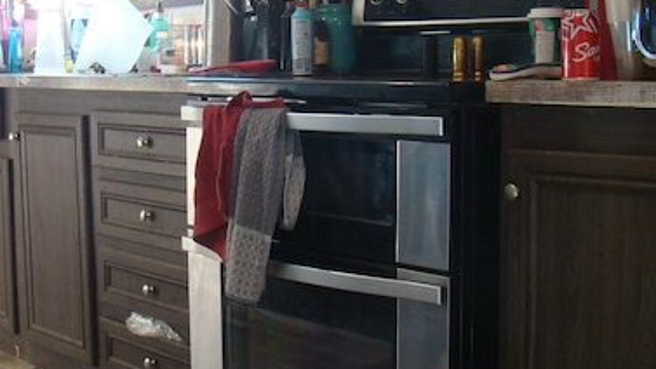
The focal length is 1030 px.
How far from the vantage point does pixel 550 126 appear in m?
1.85

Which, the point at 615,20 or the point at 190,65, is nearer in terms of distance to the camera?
the point at 615,20

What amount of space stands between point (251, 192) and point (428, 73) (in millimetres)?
486

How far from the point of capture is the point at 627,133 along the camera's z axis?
1742mm

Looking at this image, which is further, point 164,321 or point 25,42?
point 25,42

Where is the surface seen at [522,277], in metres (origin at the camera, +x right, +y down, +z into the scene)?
(0.35, 0.17, 1.91)

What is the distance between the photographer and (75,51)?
11.9ft

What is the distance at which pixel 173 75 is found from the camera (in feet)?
8.39

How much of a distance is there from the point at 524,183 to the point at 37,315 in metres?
1.77

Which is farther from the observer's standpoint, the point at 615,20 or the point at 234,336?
the point at 234,336

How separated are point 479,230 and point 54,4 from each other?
2516 mm

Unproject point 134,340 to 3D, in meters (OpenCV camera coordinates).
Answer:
(-0.51, 0.41, 2.72)

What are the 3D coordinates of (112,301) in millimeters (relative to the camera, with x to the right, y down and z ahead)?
(-589, 321, 2785)

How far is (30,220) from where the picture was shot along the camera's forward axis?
120 inches

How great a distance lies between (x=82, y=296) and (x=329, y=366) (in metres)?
1.01

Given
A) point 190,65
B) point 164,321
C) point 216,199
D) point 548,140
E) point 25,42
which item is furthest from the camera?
point 25,42

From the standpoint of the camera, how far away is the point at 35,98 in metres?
2.95

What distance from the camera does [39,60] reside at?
142 inches

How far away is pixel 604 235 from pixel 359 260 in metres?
0.50

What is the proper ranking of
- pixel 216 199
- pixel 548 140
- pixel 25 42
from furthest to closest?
1. pixel 25 42
2. pixel 216 199
3. pixel 548 140

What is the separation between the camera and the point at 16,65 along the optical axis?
3.91 metres

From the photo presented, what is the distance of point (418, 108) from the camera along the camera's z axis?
191 centimetres

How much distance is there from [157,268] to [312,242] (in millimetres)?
626
